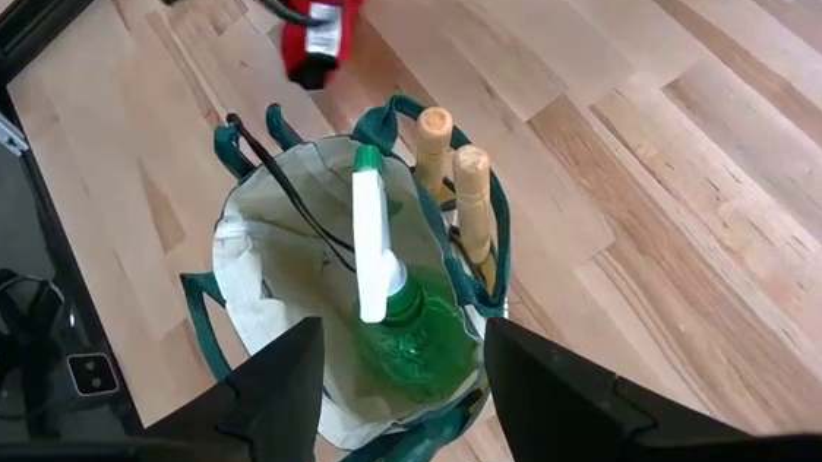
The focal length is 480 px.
Q: Should the gripper translate right or left in the image frame to decrease separation from the bag at (278, 281)?
A: left
Q: In this photo, which way must the green nozzle cap at (369, 163) travel vertically to reach the bag at (278, 281): up or down?
A: down
